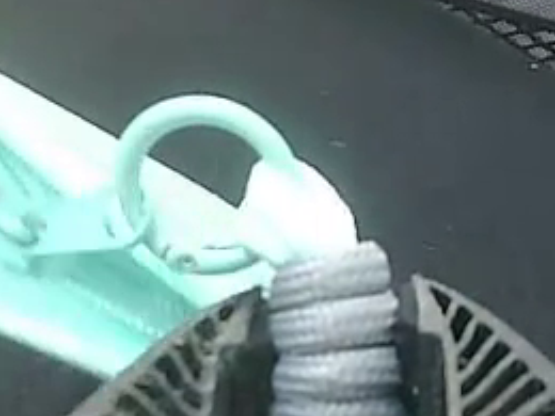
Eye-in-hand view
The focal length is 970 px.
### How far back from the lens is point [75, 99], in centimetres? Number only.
40.9

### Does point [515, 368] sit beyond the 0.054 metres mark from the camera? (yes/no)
Yes

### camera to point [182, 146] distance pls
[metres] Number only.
0.398

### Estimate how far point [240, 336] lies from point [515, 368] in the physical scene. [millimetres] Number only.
32

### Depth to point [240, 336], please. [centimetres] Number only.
11.3

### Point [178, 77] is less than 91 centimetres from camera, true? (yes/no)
Yes

